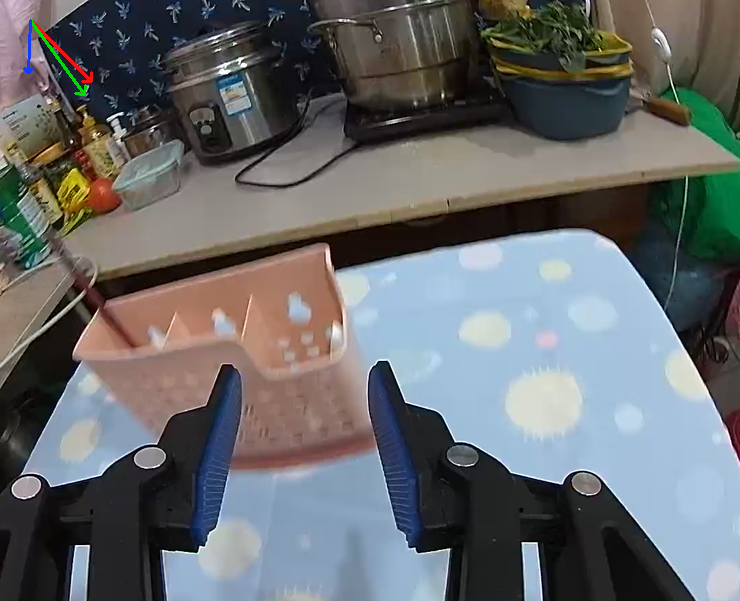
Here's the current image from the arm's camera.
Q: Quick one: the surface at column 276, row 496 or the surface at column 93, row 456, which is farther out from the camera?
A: surface at column 93, row 456
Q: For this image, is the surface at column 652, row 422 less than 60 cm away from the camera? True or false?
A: true
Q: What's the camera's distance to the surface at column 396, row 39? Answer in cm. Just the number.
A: 55.2
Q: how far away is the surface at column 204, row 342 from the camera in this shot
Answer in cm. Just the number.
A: 22.1
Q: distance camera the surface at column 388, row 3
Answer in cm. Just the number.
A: 51.4
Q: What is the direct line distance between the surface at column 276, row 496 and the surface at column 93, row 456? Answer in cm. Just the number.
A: 21.8
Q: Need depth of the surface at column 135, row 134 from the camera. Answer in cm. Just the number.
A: 86.3
